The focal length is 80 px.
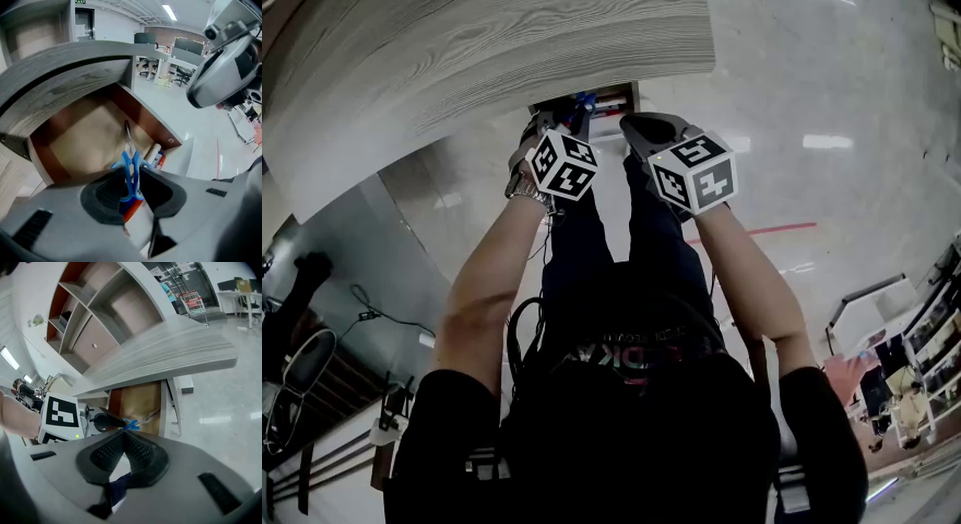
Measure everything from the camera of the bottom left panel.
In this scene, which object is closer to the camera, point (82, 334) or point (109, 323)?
point (109, 323)

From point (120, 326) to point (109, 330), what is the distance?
117 millimetres

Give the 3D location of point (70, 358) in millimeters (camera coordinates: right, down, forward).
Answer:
(-570, -339, 577)

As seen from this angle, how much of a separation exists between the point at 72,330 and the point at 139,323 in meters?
0.444

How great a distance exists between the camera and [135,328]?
365mm

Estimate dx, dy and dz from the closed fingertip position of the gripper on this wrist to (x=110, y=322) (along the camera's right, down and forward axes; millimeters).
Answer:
(-78, -394, 181)

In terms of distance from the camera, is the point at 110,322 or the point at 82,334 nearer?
the point at 110,322

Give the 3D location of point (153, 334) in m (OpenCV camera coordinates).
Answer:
(0.073, -0.183, 0.205)

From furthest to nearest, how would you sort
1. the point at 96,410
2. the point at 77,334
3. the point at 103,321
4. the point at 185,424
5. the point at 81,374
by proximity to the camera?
the point at 185,424
the point at 81,374
the point at 77,334
the point at 103,321
the point at 96,410

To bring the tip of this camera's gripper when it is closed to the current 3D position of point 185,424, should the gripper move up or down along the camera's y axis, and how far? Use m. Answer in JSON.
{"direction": "down", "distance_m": 0.360}

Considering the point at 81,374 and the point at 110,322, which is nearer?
the point at 110,322

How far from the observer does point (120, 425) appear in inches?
7.35

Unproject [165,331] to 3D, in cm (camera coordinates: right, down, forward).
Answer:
(9.5, -16.2, 16.7)

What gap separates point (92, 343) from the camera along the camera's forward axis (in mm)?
519

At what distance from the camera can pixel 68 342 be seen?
46.9 centimetres

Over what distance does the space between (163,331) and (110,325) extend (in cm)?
26.7

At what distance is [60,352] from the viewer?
481 millimetres

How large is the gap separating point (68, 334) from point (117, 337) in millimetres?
386

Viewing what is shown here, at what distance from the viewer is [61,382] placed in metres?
0.959

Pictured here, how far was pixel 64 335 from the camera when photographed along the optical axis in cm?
32.9

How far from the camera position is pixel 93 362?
690mm

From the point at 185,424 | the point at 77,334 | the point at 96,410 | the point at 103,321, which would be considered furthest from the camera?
the point at 185,424

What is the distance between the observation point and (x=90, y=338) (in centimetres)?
48.1

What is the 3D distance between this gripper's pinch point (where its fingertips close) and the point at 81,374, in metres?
0.788

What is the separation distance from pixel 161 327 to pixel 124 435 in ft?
1.041

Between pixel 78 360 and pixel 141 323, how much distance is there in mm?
656
